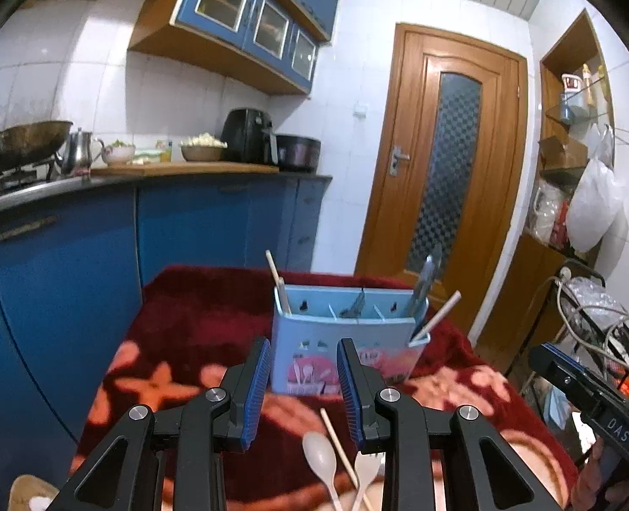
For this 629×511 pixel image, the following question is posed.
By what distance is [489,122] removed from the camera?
3.693 feet

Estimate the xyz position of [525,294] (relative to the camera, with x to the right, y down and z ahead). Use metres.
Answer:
(0.977, 0.154, 0.918)

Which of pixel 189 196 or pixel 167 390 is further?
pixel 189 196

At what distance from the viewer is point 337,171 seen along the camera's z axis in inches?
61.46

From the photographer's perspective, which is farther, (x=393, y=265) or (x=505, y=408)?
(x=393, y=265)

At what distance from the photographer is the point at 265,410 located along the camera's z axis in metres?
0.236

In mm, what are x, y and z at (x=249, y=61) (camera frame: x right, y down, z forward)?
(-286, -900, 945)

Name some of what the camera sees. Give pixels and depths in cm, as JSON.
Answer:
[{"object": "wooden door", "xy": [444, 164], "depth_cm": 131.9}, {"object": "metal utensil", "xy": [426, 279], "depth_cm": 31.7}, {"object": "white stick", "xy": [440, 317], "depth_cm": 29.9}, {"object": "pale fork", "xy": [367, 471], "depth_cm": 17.5}, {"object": "loose chopstick", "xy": [339, 446], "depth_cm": 20.2}, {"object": "light blue utensil holder", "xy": [315, 334], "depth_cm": 24.3}]

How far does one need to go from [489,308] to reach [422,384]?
1383 mm

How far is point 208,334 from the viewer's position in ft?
1.102

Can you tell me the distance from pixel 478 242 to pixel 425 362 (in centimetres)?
126.6

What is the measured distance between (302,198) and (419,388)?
117.1 cm

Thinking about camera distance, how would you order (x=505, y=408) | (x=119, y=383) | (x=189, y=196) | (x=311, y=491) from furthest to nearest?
(x=189, y=196) → (x=505, y=408) → (x=119, y=383) → (x=311, y=491)

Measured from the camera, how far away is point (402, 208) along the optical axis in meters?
1.474

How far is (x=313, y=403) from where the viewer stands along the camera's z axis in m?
0.257

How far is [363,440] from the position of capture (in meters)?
0.061

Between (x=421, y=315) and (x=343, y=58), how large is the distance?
168.8 cm

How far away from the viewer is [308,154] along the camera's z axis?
139.6 centimetres
